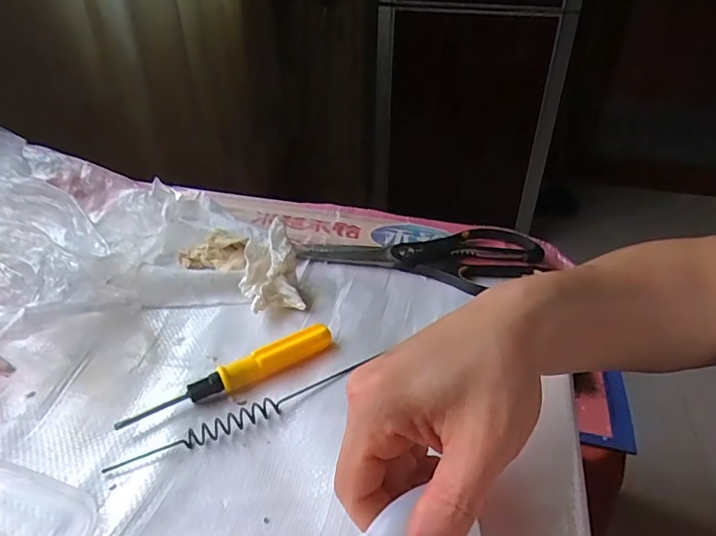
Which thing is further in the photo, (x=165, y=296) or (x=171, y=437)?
(x=165, y=296)

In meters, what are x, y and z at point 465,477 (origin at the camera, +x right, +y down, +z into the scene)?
(0.042, 0.083, 0.200)

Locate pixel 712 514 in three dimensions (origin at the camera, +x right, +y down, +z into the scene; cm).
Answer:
(98.8, 68.8, 141.6)

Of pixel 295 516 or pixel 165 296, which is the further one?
pixel 165 296

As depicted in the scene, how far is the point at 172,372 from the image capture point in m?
0.350

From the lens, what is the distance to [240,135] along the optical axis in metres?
1.564

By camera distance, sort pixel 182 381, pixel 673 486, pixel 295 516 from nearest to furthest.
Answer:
pixel 295 516 < pixel 182 381 < pixel 673 486

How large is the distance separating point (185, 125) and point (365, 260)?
92.1cm

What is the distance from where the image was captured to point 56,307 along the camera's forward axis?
353 millimetres

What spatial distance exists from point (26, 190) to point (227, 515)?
1.164 feet

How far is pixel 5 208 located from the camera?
0.473 metres

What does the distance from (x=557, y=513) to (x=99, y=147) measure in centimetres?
128.2

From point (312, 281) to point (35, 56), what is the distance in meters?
1.045

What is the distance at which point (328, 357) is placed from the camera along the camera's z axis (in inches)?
14.04

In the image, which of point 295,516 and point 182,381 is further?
point 182,381

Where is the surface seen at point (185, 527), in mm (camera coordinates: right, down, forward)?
(-89, 135, 264)

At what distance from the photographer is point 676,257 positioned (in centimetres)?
32.7

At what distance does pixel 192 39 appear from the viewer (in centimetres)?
124.3

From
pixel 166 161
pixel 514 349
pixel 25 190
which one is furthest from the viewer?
pixel 166 161

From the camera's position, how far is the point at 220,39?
1.351m

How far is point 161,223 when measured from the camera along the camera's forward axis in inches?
18.50

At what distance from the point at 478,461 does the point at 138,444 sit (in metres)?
0.208

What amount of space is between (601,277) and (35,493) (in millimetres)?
334
